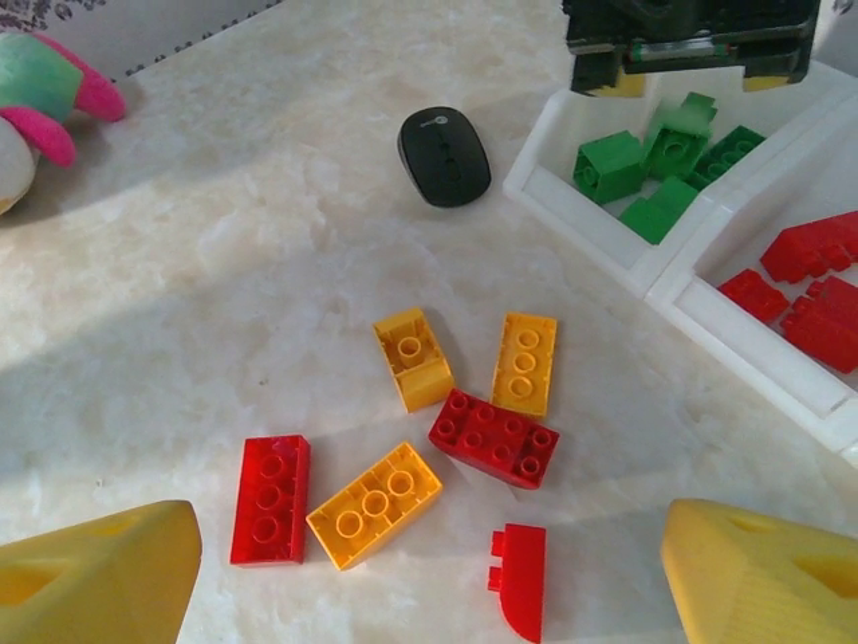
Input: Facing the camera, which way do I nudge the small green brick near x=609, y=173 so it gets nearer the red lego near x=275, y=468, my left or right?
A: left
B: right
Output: B: right
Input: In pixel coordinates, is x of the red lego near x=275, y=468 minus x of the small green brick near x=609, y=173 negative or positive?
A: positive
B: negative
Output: B: negative
